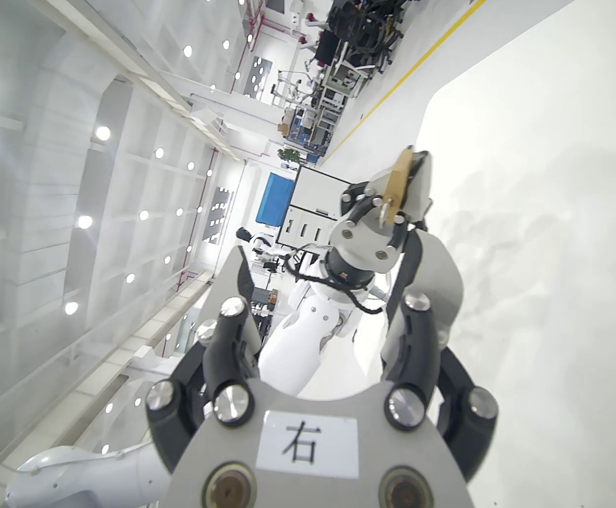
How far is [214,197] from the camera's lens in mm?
6241

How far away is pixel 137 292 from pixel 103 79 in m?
3.91

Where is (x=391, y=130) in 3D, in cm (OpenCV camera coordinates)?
(97.0, -139.3, 257.3)

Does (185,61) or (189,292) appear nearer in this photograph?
(185,61)

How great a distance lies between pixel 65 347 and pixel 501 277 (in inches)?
212.11

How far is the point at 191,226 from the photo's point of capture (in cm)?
628.8

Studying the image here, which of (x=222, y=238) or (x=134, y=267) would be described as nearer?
(x=134, y=267)

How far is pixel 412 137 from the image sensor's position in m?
2.09

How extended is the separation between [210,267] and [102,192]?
3.29m

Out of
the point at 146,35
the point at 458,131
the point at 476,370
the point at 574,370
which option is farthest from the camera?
the point at 146,35

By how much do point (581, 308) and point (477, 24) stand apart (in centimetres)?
234.0

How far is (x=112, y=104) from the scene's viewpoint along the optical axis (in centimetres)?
326.8

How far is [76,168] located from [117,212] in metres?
1.05

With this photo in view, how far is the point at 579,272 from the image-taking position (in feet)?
0.58

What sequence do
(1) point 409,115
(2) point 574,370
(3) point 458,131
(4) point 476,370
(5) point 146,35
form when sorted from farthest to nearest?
1. (5) point 146,35
2. (1) point 409,115
3. (3) point 458,131
4. (4) point 476,370
5. (2) point 574,370

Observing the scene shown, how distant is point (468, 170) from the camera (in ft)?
1.07

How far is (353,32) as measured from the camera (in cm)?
307.3

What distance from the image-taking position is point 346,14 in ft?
9.66

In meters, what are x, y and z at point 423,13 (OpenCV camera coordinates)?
(1.343, -2.796, 2.441)

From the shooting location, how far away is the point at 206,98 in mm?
4638

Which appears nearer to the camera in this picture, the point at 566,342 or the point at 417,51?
the point at 566,342

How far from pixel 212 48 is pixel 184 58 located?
44.75 inches

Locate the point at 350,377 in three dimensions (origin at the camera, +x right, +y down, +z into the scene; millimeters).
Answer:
(364, 982, 1924)
